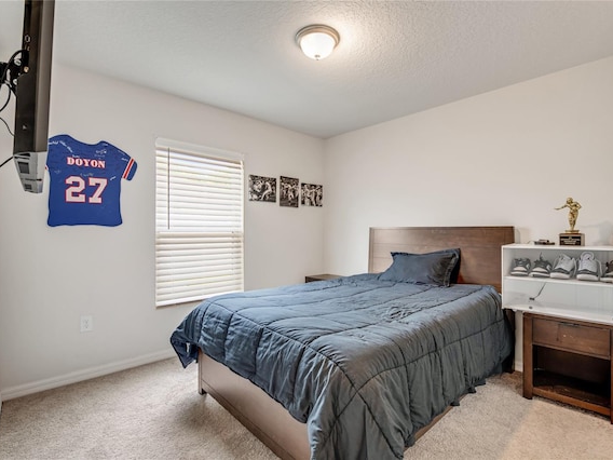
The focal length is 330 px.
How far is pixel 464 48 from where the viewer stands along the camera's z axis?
2292 millimetres

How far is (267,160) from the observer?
4.01 metres

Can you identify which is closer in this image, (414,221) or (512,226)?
(512,226)

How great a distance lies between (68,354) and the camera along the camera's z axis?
2.70 m

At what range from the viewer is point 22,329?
2532 millimetres

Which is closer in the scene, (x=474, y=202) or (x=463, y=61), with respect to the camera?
(x=463, y=61)

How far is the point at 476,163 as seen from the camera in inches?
123

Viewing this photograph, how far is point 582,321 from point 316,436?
77.2 inches

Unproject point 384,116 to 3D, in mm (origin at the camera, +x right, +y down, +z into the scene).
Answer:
(886, -1283, 3695)

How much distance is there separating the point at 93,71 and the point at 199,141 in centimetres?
99

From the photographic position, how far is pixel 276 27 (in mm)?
2130

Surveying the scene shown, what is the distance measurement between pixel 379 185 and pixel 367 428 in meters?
3.07

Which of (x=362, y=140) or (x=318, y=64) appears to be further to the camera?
(x=362, y=140)

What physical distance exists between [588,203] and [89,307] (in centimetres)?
405

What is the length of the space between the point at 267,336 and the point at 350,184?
2945 mm

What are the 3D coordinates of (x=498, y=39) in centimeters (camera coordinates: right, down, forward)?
(130, -129, 218)

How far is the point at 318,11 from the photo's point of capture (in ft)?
6.43

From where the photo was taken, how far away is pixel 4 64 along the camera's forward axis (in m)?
1.23

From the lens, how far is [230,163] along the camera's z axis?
3.69 metres

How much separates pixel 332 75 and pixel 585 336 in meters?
2.62

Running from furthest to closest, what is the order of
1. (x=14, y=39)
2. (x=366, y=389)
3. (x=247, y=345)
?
(x=14, y=39), (x=247, y=345), (x=366, y=389)

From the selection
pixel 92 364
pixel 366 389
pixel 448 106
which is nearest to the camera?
pixel 366 389

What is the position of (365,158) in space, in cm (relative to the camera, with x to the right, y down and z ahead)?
(74, -90, 413)
